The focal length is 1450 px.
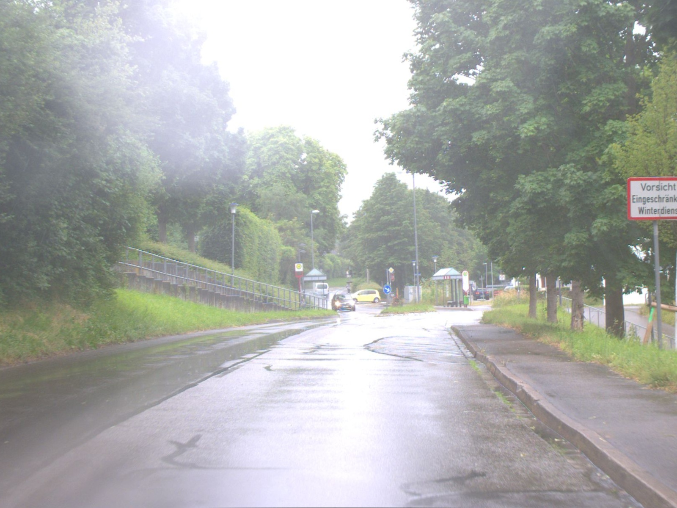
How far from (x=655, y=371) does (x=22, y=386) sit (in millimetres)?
9368

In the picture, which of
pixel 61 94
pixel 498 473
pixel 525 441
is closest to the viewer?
pixel 498 473

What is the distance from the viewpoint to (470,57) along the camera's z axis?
103 ft

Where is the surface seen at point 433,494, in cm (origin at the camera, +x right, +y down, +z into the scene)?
(57, 143, 866)

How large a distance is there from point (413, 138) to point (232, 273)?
35555mm

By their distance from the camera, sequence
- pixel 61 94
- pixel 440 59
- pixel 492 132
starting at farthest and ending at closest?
pixel 440 59 > pixel 492 132 > pixel 61 94

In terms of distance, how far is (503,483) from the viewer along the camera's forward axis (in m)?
9.32

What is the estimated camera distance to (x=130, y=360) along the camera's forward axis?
3020cm

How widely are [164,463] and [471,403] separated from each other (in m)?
5.32

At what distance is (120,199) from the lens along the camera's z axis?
3140 centimetres

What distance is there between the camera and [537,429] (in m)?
12.9

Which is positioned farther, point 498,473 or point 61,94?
point 61,94

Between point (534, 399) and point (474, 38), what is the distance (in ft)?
56.8

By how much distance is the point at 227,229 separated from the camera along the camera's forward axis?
79.4 meters

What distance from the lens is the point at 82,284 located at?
30.6 meters

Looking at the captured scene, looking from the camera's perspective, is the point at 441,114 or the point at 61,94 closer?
the point at 61,94

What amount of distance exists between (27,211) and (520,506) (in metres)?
18.2

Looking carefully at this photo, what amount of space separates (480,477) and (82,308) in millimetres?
20598

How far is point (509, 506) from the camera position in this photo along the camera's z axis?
846cm

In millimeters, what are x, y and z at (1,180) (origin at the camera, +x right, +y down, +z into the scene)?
(-5041, -1097, 21596)

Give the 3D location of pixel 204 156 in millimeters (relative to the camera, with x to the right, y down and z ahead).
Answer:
(-4893, -3509, 52738)

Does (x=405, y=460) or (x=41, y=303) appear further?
(x=41, y=303)

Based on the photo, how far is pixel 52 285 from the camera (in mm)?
26620
